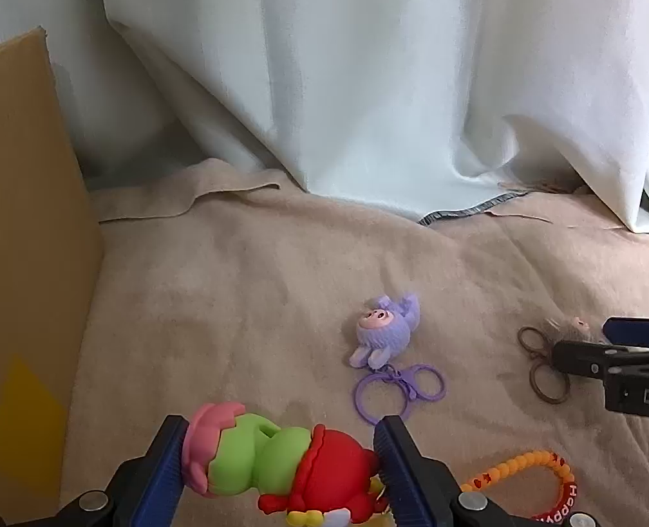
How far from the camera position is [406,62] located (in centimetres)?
25.9

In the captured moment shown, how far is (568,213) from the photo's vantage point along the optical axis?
312 mm

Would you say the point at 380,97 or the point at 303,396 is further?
the point at 380,97

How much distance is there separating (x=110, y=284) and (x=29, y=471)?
0.446 ft

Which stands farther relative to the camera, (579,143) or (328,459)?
(579,143)

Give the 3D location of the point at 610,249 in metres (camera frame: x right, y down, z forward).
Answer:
(0.259, -0.023, 0.292)

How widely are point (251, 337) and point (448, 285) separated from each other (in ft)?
0.42

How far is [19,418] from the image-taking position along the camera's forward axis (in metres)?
0.12

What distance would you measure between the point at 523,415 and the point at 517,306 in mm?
78

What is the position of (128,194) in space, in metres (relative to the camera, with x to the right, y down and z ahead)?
(-0.155, -0.060, 0.290)

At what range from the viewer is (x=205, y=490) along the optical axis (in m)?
0.09

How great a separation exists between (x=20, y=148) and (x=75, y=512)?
6.17 inches

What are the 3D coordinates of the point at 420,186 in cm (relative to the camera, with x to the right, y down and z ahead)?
(7.9, -6.4, 31.4)

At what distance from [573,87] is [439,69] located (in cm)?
10.3

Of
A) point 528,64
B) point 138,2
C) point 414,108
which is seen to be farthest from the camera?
point 414,108

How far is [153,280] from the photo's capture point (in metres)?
0.23

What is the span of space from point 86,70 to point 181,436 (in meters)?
0.24

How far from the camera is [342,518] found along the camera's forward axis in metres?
0.08

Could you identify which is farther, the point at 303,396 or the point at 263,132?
the point at 263,132

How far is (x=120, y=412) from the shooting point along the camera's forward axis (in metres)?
0.17

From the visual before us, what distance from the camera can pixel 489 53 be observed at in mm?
255

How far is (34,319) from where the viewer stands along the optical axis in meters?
0.14

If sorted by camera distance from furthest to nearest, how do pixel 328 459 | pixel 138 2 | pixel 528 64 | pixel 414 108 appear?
1. pixel 414 108
2. pixel 528 64
3. pixel 138 2
4. pixel 328 459
